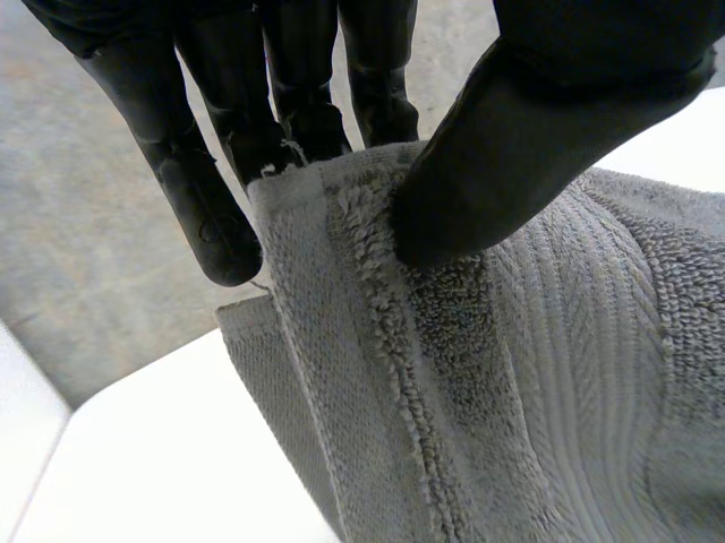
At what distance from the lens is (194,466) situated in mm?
397

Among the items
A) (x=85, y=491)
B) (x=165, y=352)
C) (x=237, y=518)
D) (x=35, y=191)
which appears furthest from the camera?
(x=165, y=352)

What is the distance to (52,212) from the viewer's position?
58.0 centimetres

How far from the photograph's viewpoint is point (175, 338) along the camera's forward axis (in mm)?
670

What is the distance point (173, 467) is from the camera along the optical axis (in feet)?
1.334

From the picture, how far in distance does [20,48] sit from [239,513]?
1.947ft

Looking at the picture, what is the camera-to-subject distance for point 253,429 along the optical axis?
1.361ft

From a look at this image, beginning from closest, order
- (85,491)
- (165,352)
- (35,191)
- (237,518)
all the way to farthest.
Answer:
(237,518) → (85,491) → (35,191) → (165,352)

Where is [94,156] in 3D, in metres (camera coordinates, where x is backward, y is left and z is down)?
(-0.585, 0.357, -0.158)

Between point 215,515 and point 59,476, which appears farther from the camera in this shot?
point 59,476

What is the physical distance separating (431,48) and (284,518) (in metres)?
0.709

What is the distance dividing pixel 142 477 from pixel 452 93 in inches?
27.99

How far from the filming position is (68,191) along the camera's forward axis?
0.582 m

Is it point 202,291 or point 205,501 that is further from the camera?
point 202,291

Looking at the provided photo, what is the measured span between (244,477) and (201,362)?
26.4 centimetres

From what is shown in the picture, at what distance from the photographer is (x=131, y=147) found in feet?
1.966

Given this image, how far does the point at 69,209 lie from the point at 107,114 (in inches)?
5.34

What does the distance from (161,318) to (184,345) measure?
5.4 centimetres

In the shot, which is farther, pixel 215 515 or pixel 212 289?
pixel 212 289

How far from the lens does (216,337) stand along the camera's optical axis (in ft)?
2.147

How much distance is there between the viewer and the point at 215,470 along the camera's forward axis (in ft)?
1.253

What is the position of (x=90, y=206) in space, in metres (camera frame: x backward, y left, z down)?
(-0.594, 0.368, -0.093)

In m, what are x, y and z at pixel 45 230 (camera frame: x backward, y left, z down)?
(-0.581, 0.419, -0.060)
